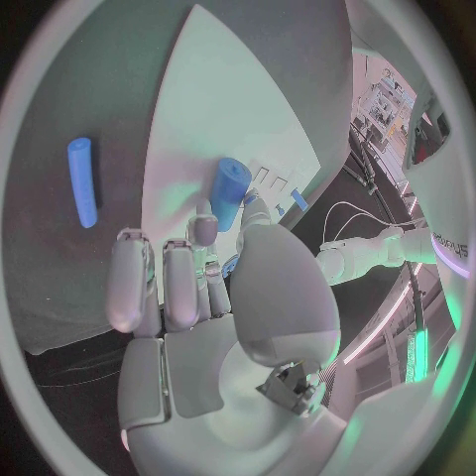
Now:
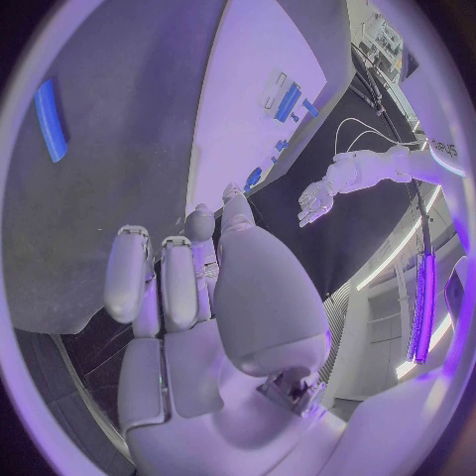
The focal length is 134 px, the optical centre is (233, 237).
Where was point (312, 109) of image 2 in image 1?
[300, 199]
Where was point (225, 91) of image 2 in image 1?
[178, 194]
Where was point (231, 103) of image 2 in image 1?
[190, 206]
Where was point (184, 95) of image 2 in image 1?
[122, 201]
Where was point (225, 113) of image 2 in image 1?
[182, 216]
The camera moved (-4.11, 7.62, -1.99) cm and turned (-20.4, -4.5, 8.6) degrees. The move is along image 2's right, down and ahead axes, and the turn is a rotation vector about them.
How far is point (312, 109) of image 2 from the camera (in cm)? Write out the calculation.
Same point in image 1: (300, 199)
Lens distortion: too large to triangulate
Depth ≈ 23.2 cm
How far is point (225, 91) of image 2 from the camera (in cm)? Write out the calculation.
Same point in image 1: (178, 194)
Lens distortion: too large to triangulate
Depth ≈ 12.5 cm
